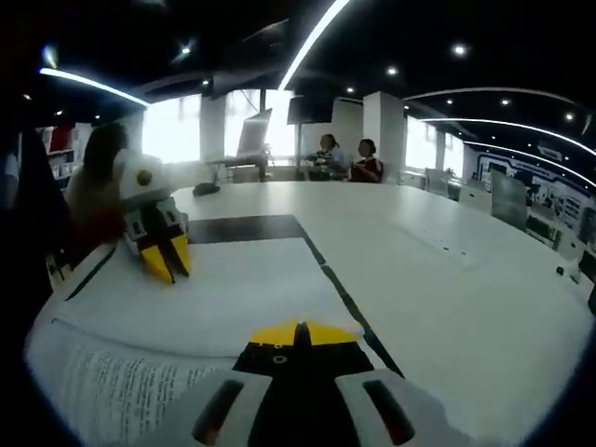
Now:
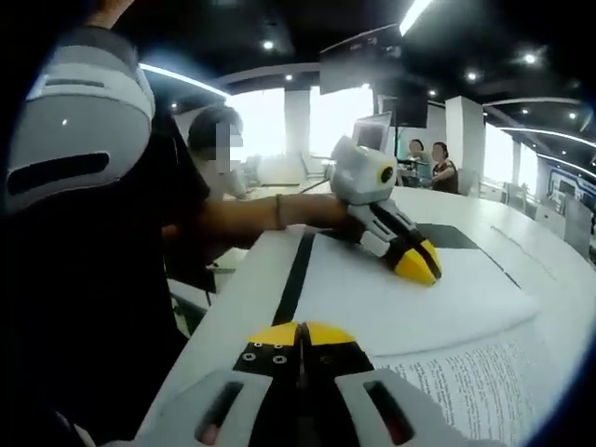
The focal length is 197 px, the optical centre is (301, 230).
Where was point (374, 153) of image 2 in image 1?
[135, 161]
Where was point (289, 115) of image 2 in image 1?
[204, 120]
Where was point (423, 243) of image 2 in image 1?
[174, 239]
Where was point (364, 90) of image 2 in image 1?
[281, 92]
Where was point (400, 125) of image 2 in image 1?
[304, 122]
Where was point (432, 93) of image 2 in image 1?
[350, 90]
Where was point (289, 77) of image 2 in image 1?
[205, 83]
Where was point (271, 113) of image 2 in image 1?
[187, 119]
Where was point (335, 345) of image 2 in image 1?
on the gripper
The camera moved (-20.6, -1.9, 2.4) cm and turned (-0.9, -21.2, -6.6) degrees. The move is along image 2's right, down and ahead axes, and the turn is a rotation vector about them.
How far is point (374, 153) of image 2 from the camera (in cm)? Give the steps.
Same point in image 1: (135, 161)
Lens distortion: too large to triangulate
Estimated depth: about 20.3 cm
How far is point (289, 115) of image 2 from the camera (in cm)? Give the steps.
Same point in image 1: (204, 120)
Lens distortion: too large to triangulate
Estimated depth: about 400.0 cm
